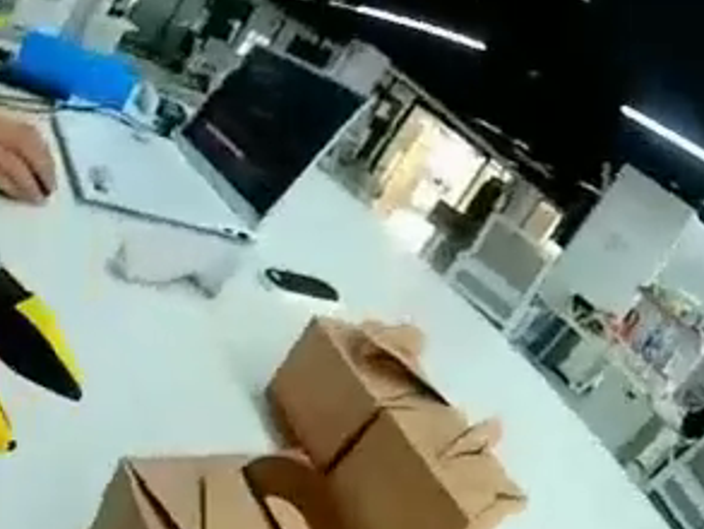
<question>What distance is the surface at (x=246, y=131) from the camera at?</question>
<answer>approximately 77.0 cm</answer>
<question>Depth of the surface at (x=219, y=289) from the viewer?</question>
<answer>approximately 50.1 cm</answer>
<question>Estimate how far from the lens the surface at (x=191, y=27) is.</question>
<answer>approximately 495.4 cm</answer>
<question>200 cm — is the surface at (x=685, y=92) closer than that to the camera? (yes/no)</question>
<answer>no</answer>
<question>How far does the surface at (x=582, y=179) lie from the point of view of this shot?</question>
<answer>approximately 503.2 cm</answer>
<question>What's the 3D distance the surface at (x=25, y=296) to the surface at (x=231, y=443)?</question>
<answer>approximately 18.9 cm</answer>
